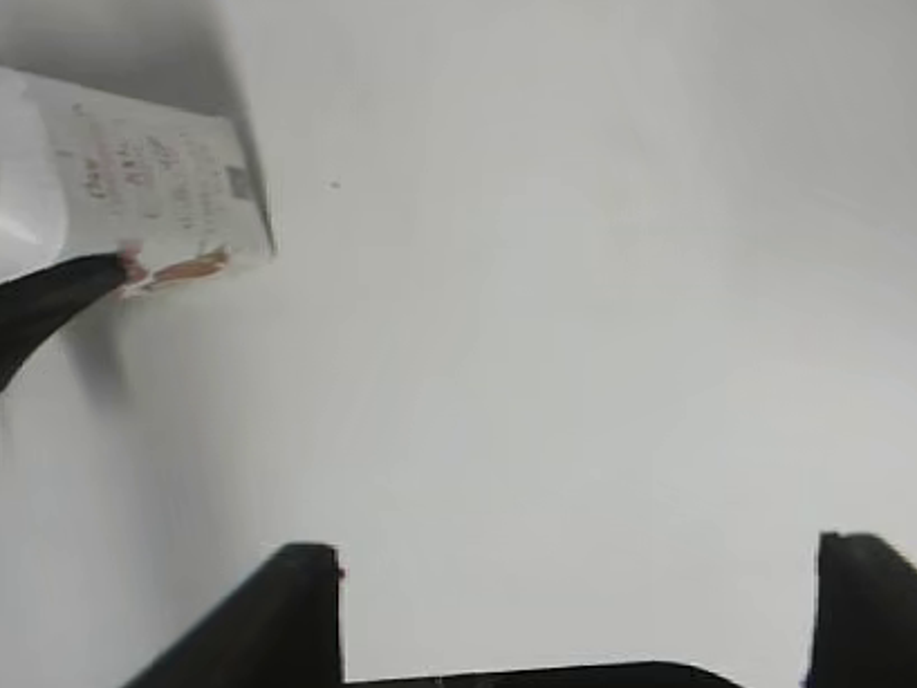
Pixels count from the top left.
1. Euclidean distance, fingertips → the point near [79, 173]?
0.248 m
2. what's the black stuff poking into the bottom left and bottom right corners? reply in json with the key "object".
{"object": "gripper fingers"}
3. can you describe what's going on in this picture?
a mostly bare, pale surface fills the view, with a white item carrying printed text and a brownish picture at the upper left. a dark, pointed thing reaches in from the left edge and overlaps it. dark gripper parts show in the two bottom corners.
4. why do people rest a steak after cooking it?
so it keeps more of its juices
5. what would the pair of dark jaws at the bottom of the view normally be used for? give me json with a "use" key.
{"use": "grasping and holding objects"}
